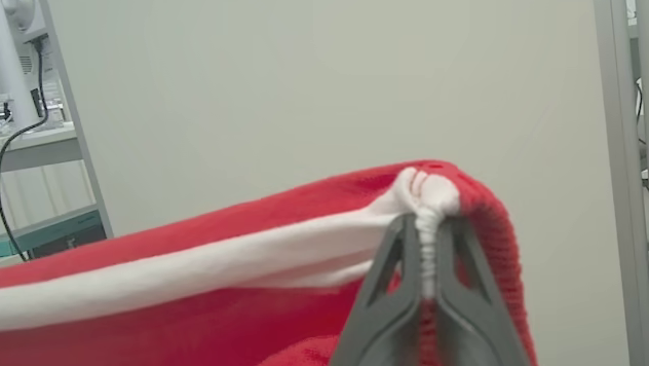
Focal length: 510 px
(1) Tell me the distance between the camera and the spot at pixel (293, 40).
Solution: The camera is 29.1 inches from the spot at pixel (293, 40).
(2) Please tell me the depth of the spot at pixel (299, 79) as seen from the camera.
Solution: It's roughly 29.5 inches from the lens.
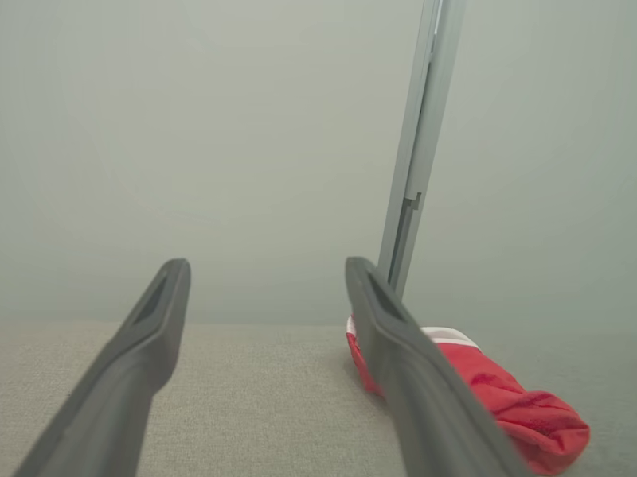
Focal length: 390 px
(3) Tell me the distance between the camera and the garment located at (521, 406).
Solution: The camera is 13.4 inches from the garment located at (521, 406).
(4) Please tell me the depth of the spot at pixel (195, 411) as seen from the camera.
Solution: It's roughly 12.6 inches from the lens.
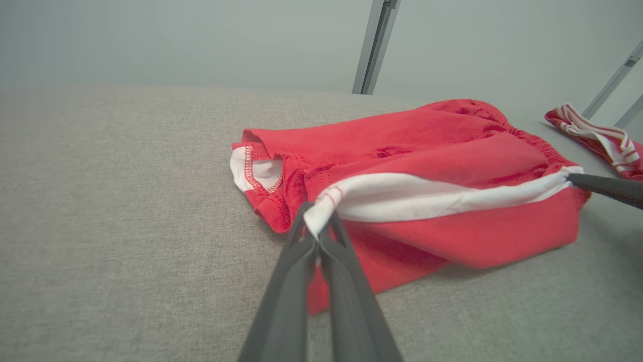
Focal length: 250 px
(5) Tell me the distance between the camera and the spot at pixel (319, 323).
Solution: The camera is 4.9 inches from the spot at pixel (319, 323).
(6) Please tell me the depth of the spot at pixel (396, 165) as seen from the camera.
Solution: It's roughly 5.0 inches from the lens.
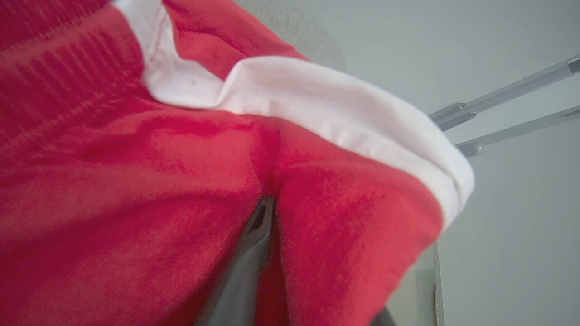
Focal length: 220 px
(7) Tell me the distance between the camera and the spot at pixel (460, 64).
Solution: The camera is 21.4 inches from the spot at pixel (460, 64).
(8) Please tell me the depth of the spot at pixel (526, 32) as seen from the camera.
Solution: It's roughly 17.6 inches from the lens.
